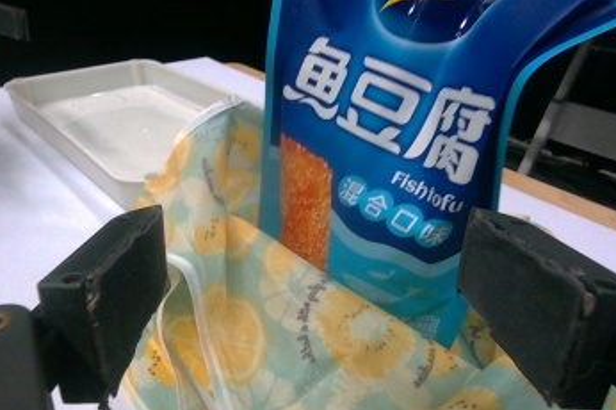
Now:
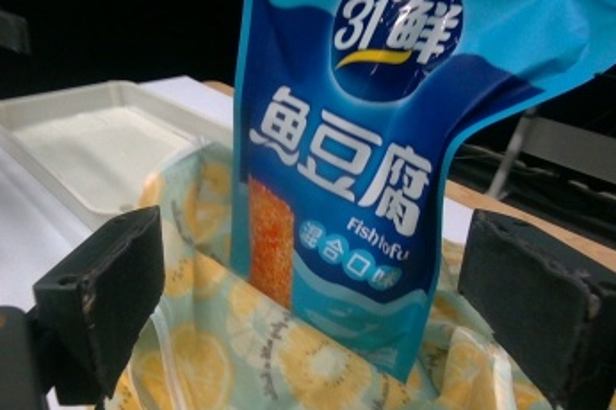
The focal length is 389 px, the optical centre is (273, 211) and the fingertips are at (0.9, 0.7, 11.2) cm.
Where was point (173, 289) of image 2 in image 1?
[205, 248]
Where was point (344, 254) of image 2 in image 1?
[388, 209]
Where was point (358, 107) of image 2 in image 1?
[406, 50]
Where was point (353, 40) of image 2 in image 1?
out of view
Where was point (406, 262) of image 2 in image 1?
[459, 215]
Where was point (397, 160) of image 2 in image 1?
[450, 104]
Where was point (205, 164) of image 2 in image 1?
[236, 125]
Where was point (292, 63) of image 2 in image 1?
[332, 10]
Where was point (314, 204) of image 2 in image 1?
[354, 158]
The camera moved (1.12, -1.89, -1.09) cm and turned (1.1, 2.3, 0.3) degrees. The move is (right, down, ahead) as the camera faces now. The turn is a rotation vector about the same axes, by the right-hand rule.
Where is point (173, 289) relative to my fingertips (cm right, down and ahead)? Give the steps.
In image 1: (205, 248)
Lens distortion: small
Without the rotation = (205, 248) rotated by (-1.1, -2.3, -0.3) degrees = (189, 256)
Shift in y = 256 - 289 = -33 px
Pixels from centre = 256 - 211 = 45 px
Depth = (focal length * move down - pixels from centre * move ahead) / shift = (389 * (-1.89) - 45 * (-1.09)) / (-33) = (-735.21 - (-49.05)) / (-33) = -686.16 / (-33) = 20.8 cm
Right of the camera = (x - centre x) * depth / focal length = (173 - 273) * 20.8 / 389 = -5.3 cm
Down from the camera = (y - centre y) * depth / focal length = (289 - 211) * 20.8 / 389 = 4.2 cm
From the fingertips = (right, down, depth) - fingertips = (-5.3, 4.2, 20.8) - (0.9, 0.7, 11.2) = (-6.2, 3.5, 9.6) cm
Between the fingers? no
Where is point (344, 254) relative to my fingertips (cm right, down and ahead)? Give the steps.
In image 1: (388, 209)
Lens distortion: small
Without the rotation = (388, 209) rotated by (-1.1, -2.3, -0.3) degrees = (371, 216)
Shift in y = 216 - 254 = -38 px
Pixels from centre = 216 - 211 = 5 px
Depth = (focal length * move down - pixels from centre * move ahead) / shift = (389 * (-1.89) - 5 * (-1.09)) / (-38) = (-735.21 - (-5.45)) / (-38) = -729.76 / (-38) = 19.2 cm
Right of the camera = (x - centre x) * depth / focal length = (344 - 273) * 19.2 / 389 = 3.5 cm
Down from the camera = (y - centre y) * depth / focal length = (254 - 211) * 19.2 / 389 = 2.1 cm
From the fingertips = (right, down, depth) - fingertips = (3.5, 2.1, 19.2) - (0.9, 0.7, 11.2) = (2.6, 1.4, 8.0) cm
Between the fingers? no
